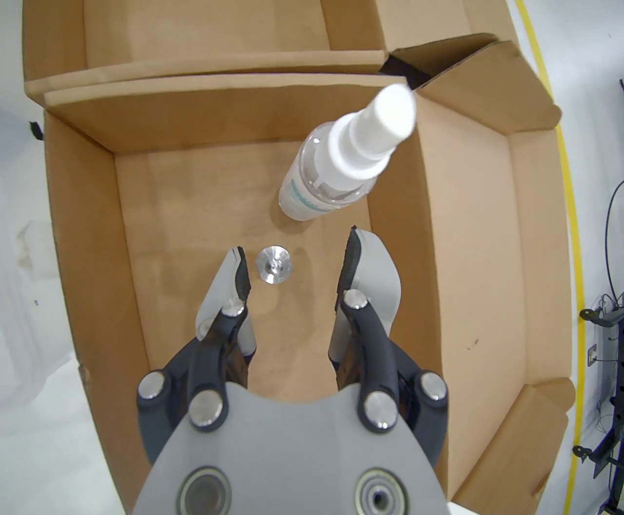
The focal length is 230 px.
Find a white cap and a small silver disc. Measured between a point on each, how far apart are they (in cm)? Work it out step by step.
White cap: pixel (336, 170), depth ≈ 9.2 cm
Small silver disc: pixel (273, 265), depth ≈ 19.9 cm
Difference in the image plane ≈ 6.0 cm
Depth difference = 19.9 - 9.2 = 10.7 cm
Total distance = sqrt(difference in the image plane^2 + depth difference^2) = sqrt(6.0^2 + 10.7^2) = 12.3 cm
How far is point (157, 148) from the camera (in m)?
0.177
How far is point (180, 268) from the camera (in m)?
0.185
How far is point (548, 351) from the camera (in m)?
0.270
